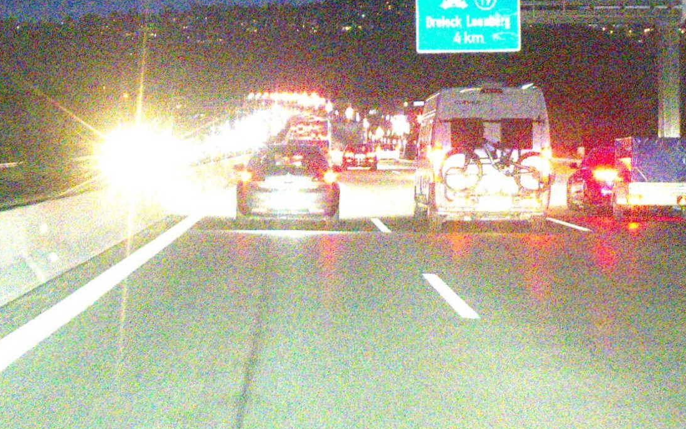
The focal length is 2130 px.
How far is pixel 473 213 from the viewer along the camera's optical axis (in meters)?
34.6

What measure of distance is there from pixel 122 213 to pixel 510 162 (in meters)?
7.09

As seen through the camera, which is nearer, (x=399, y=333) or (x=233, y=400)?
(x=233, y=400)

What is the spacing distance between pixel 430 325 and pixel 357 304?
233cm

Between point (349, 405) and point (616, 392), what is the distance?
188 centimetres

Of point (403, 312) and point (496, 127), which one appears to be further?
point (496, 127)

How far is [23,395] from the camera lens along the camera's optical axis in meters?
12.9

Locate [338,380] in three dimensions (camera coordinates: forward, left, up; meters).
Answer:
(13.93, 0.03, -1.07)

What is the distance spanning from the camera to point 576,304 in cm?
2040

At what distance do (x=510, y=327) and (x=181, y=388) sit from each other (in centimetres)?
528

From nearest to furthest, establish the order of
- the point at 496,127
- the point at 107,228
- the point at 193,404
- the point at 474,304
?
the point at 193,404 < the point at 474,304 < the point at 107,228 < the point at 496,127

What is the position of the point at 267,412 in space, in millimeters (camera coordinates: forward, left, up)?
(12254, 435, -1126)

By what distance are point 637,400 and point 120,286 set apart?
10.5 m

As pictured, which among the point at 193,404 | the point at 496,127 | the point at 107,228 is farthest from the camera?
the point at 496,127

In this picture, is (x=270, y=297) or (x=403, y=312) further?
(x=270, y=297)

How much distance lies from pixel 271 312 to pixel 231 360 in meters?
4.19

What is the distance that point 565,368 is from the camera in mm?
14757

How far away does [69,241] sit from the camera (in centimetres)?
2436

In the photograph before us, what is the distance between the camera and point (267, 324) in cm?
1810

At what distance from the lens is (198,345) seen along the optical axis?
52.9ft

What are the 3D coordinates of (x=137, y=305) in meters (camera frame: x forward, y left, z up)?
(19.72, 1.90, -0.83)

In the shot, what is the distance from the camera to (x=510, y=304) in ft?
67.7

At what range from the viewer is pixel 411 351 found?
1576cm
